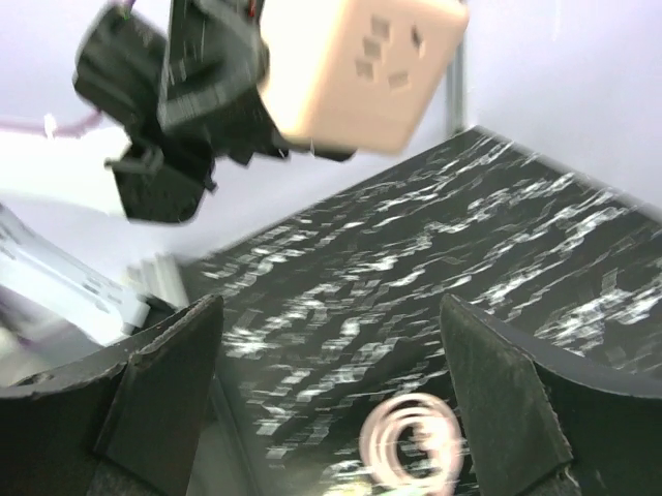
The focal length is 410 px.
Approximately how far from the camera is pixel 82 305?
0.454 meters

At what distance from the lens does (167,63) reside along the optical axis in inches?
7.71

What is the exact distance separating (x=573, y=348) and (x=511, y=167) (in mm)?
422

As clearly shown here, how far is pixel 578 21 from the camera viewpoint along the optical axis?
62.2 cm

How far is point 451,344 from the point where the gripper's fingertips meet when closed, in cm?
4.5

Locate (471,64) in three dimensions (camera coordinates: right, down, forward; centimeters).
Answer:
(29.3, -40.5, 86.6)

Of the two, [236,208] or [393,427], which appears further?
[236,208]

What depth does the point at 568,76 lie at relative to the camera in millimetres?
681

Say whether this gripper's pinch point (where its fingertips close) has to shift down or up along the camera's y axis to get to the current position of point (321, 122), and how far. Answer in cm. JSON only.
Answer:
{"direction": "up", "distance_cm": 6.3}

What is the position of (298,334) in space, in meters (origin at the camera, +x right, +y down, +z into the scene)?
(-0.056, 0.126, 0.622)

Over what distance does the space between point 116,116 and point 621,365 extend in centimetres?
60.1

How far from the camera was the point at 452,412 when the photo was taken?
493 millimetres

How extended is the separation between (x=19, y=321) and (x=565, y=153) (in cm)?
105.5

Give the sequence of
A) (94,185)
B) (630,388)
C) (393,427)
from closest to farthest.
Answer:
(630,388) < (94,185) < (393,427)

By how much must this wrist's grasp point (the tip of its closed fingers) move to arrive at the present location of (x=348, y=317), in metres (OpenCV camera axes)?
(0.022, 0.082, 0.478)

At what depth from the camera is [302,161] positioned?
0.858 metres

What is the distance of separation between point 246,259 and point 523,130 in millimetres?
616

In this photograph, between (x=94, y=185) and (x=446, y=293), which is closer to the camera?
(x=94, y=185)

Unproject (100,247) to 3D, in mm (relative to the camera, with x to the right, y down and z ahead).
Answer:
(-445, -9, 764)

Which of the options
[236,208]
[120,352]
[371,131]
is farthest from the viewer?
[236,208]

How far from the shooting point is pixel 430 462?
454mm

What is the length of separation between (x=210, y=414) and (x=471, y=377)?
1.703 feet

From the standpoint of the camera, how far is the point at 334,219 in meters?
0.806

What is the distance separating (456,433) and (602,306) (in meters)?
0.279

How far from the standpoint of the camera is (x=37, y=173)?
325 mm

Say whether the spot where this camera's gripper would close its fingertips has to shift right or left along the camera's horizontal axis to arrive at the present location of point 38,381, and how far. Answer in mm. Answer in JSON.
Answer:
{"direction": "left", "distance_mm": 54}

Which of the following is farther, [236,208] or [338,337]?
[236,208]
